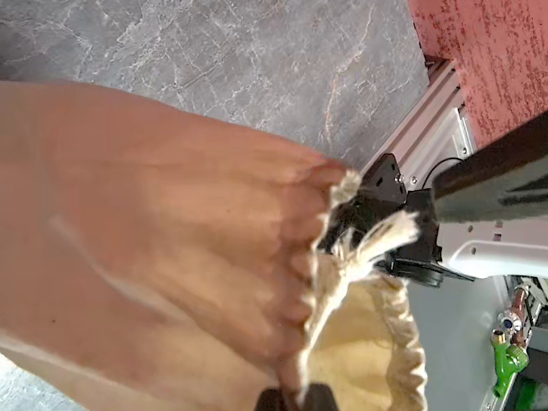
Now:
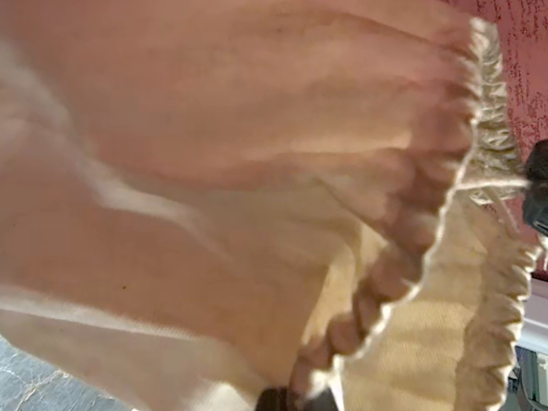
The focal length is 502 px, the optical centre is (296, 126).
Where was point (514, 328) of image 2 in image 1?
moved
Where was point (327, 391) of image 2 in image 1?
moved
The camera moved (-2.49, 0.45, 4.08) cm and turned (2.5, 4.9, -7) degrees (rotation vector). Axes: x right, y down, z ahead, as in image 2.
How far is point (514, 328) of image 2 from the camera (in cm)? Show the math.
Match in image 1: it moved, so can't triangulate
Depth: about 13.1 cm
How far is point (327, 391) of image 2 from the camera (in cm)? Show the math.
Match in image 1: it moved, so can't triangulate
Depth: about 9.1 cm
